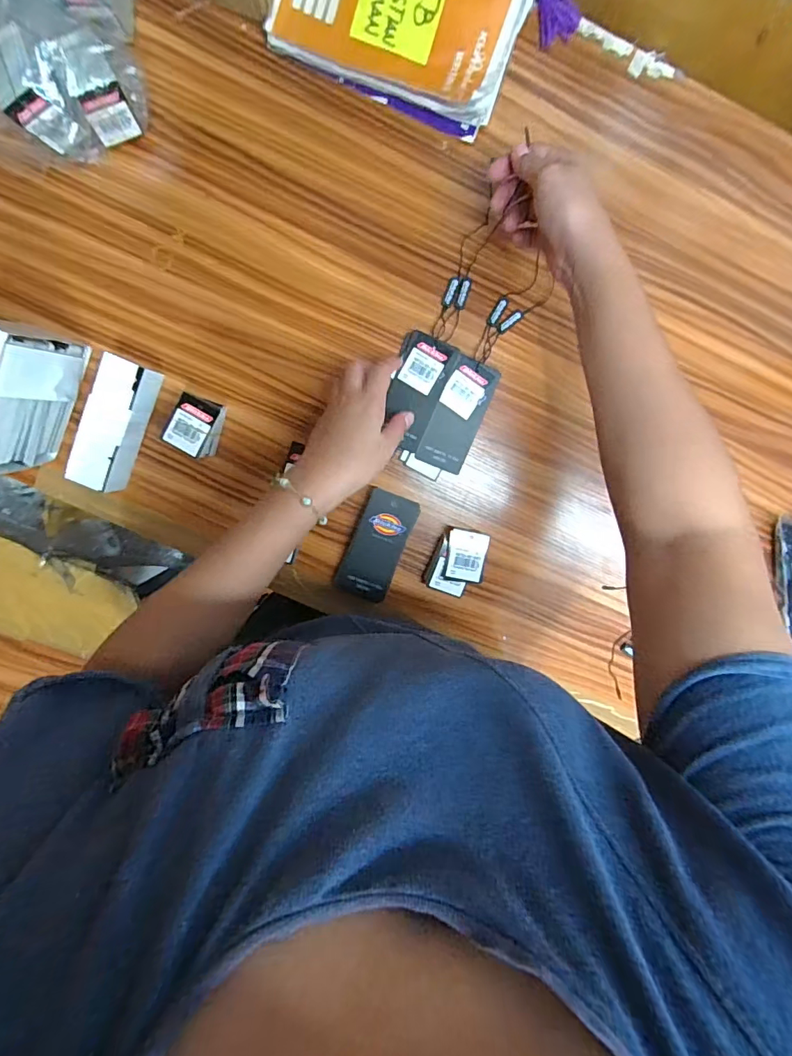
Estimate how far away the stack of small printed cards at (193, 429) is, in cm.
45.2
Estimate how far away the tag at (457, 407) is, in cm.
46.9
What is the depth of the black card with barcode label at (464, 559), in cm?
46.8
